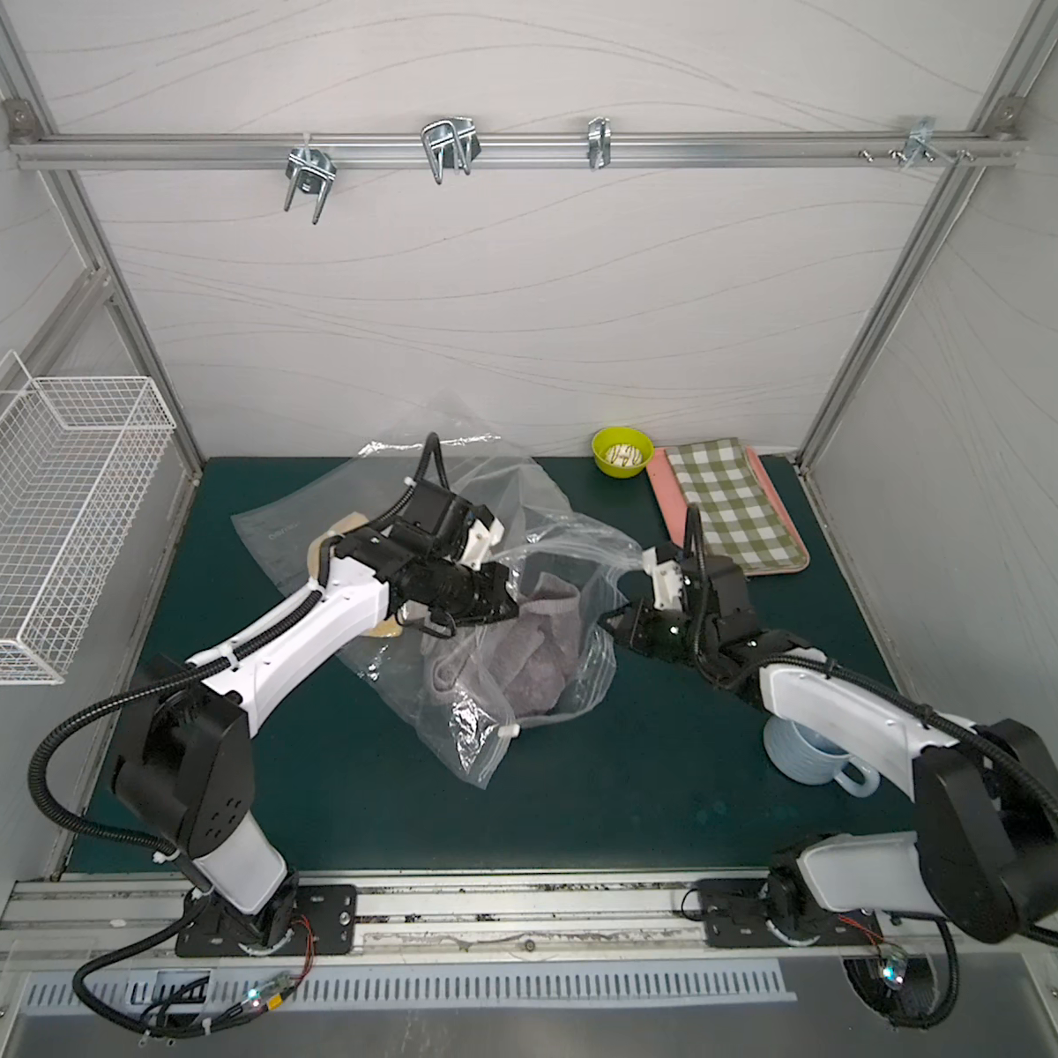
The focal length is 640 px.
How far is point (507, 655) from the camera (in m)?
0.853
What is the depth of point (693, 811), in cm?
83.7
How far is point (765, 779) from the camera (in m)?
0.865
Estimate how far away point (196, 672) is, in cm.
45.6
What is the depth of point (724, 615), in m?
0.693
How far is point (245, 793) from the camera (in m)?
0.478
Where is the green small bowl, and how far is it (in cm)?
(620, 451), 121.3 cm
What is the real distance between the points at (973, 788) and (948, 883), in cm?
7.7
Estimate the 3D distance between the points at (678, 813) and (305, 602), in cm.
58.9
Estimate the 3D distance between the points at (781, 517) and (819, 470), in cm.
20.6
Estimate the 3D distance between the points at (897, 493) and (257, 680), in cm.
78.9
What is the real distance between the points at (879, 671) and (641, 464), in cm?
50.1
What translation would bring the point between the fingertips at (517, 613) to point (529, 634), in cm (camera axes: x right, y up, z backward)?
1.8, -3.3, -3.1
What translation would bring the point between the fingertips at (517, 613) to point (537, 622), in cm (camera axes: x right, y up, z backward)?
3.0, -1.9, -4.0
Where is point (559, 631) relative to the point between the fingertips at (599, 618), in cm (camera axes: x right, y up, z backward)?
-5.7, -1.7, 0.6
